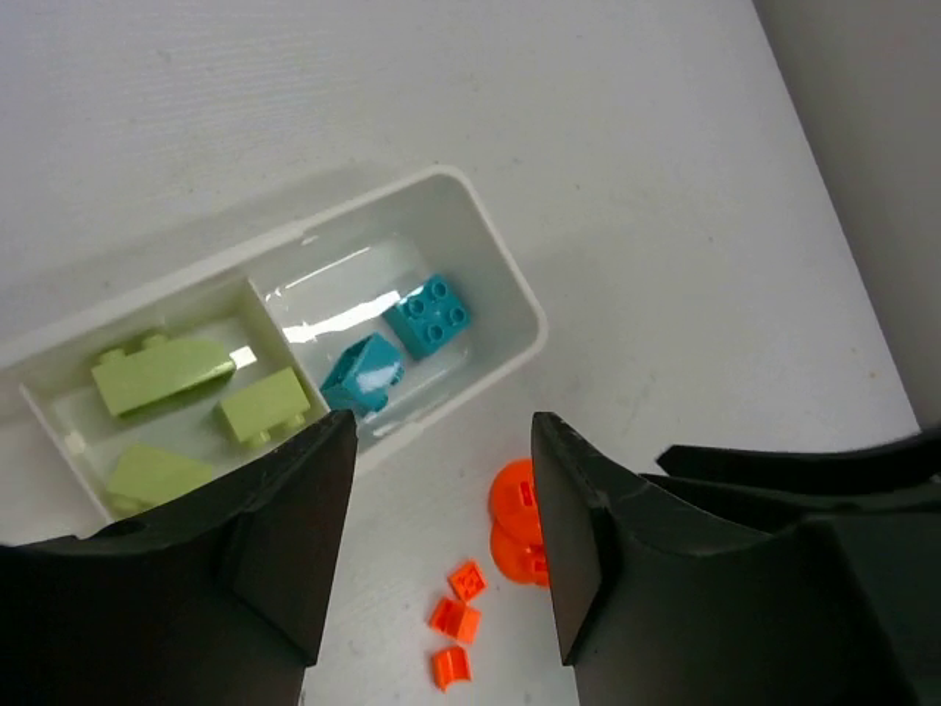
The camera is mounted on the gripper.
- If the cyan lego at column 430, row 316 were moved to the other side of the green lego at column 272, row 403, which way would it travel in the picture, left or right?
= left
- To centre the green lego at column 272, row 403 in a zoomed-in view, which direction should the view window pan, left or right?
= left
